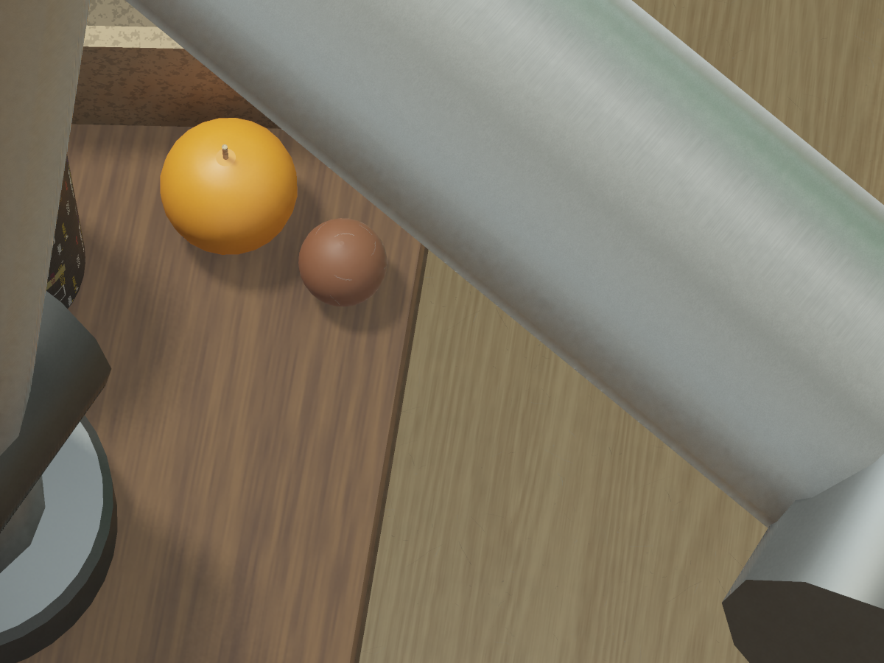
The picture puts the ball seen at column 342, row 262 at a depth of 1.7 m.
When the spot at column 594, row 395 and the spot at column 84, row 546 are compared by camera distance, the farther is the spot at column 594, row 395.
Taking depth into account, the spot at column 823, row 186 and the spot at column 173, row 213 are 0.8 m apart.
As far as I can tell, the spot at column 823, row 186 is 0.9 m from the camera.
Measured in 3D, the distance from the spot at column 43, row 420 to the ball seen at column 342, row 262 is 0.2 m.
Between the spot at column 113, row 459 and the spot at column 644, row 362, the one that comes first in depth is the spot at column 644, row 362.
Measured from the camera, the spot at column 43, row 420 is 1.5 m away.
